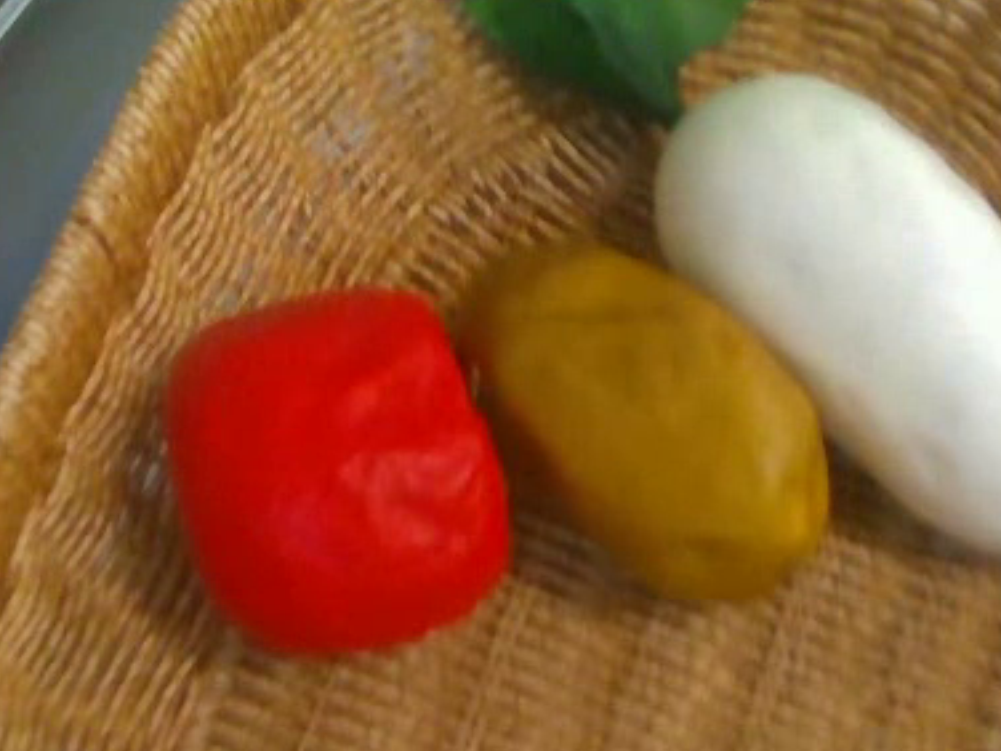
How long would the yellow-brown potato be if I held it up to a ruler, in millimetres? Answer in JSON. -> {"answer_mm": 96}
Measure the width of the yellow-brown potato from the image. In millimetres, please. Answer in JSON. -> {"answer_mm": 54}
